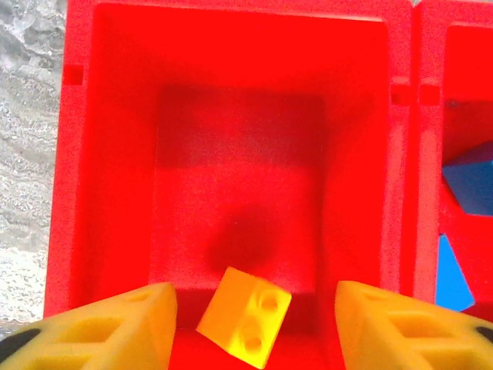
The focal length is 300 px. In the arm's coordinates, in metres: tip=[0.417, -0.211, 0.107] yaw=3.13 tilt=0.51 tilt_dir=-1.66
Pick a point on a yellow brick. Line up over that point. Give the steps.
Yellow brick: at (243, 316)
Going straight down, the gripper lands at: (248, 254)
Gap right in the picture ≈ -0.003 m
Gap up in the picture ≈ -0.016 m
Picture right, in the arm's axes = (cos(yaw), sin(yaw)) = (cos(3.13), sin(3.13)) = (-1.000, 0.012)
Picture up, in the arm's axes = (-sin(yaw), cos(yaw)) = (-0.012, -1.000)
Move = gap right * picture right + gap up * picture up = -0.003 * (-1.000, 0.012) + (-0.016) * (-0.012, -1.000) = (0.003, 0.016) m
Goal = tip + move = (0.417, -0.211) + (0.003, 0.016) = (0.420, -0.195) m
Length of the move = sqrt(0.003^2 + 0.016^2) = 0.016 m
Lined up before moving (within 0.02 m)? 0.016 < 0.02, so yes
